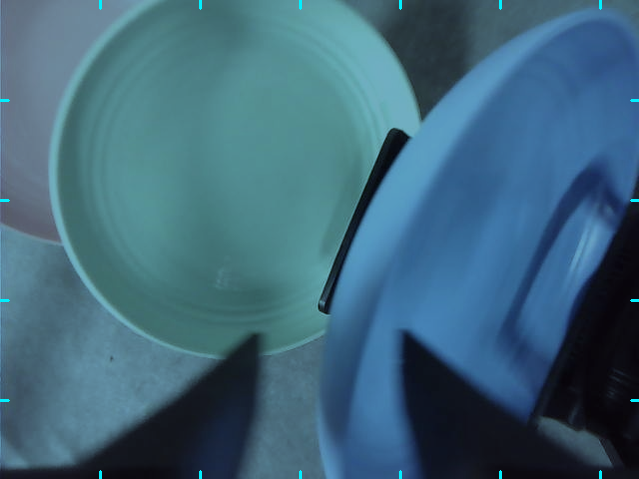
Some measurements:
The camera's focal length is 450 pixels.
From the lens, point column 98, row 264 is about 8.5 inches away.
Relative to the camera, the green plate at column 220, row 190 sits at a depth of 9.9 inches.
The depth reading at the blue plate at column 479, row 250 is 6.2 inches.
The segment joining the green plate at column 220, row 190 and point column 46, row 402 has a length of 13.7 inches.
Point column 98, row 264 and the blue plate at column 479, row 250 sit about 6.8 inches from each other.
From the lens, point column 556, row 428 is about 9.9 inches away.
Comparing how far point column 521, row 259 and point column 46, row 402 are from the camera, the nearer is point column 521, row 259.
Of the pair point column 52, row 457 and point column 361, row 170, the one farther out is point column 52, row 457.
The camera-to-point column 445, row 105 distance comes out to 4.4 inches.
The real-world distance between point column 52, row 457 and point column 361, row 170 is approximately 16.4 inches.
